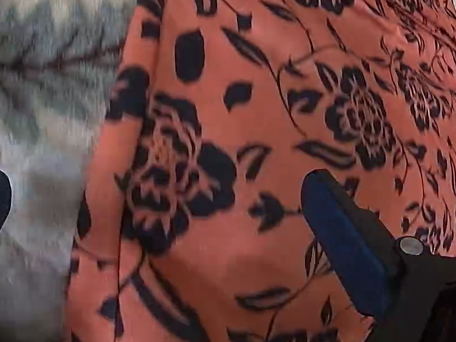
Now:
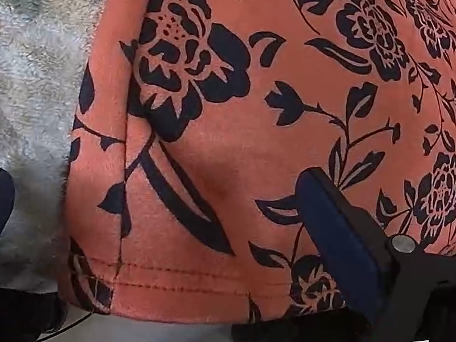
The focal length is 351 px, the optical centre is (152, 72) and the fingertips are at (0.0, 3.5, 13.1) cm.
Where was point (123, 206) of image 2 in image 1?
[117, 314]
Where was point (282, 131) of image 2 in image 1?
[262, 236]
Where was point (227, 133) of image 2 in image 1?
[211, 242]
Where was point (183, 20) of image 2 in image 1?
[174, 141]
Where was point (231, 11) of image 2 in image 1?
[221, 126]
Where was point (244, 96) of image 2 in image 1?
[229, 208]
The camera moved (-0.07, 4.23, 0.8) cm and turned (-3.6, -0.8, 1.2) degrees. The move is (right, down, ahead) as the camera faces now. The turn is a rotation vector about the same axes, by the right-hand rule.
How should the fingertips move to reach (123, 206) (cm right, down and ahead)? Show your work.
In image 1: (117, 314)
Lens distortion: too large to triangulate
Depth: about 10.9 cm
Right of the camera: about -0.9 cm
Down from the camera: about 4.4 cm
From the fingertips = (right, down, depth) - fingertips = (-0.9, 4.4, 10.9) - (0.0, 3.5, 13.1) = (-0.9, 0.9, -2.2) cm
Is that point where the fingertips would close? yes
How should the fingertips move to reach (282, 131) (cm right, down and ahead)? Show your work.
In image 1: (262, 236)
Lens distortion: too large to triangulate
Depth: about 14.4 cm
Right of the camera: about 5.7 cm
Down from the camera: about 2.6 cm
From the fingertips = (right, down, depth) - fingertips = (5.7, 2.6, 14.4) - (0.0, 3.5, 13.1) = (5.7, -0.9, 1.3) cm
Is that point where the fingertips would close? no
